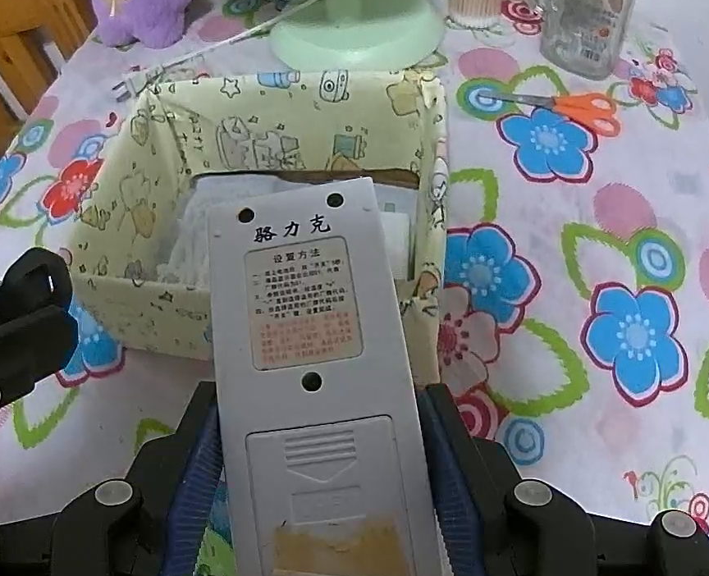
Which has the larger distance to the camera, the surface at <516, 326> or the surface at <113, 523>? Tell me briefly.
I'd go with the surface at <516, 326>.

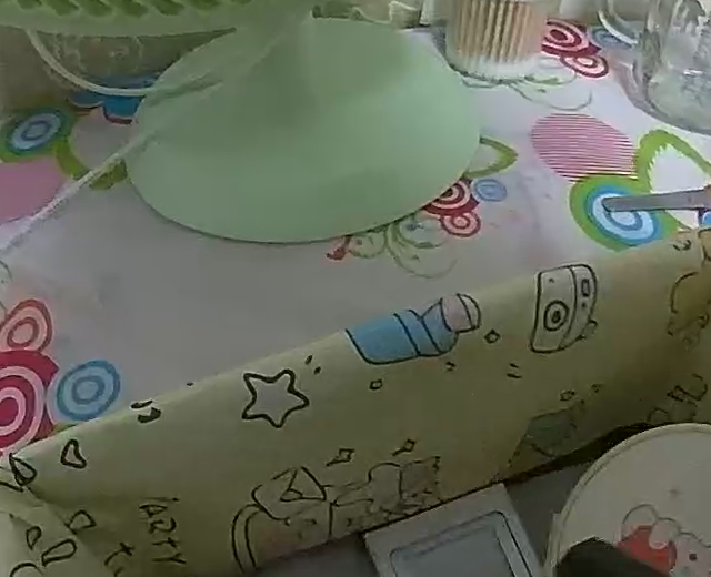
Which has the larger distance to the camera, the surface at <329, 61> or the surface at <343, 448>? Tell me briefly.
I'd go with the surface at <329, 61>.

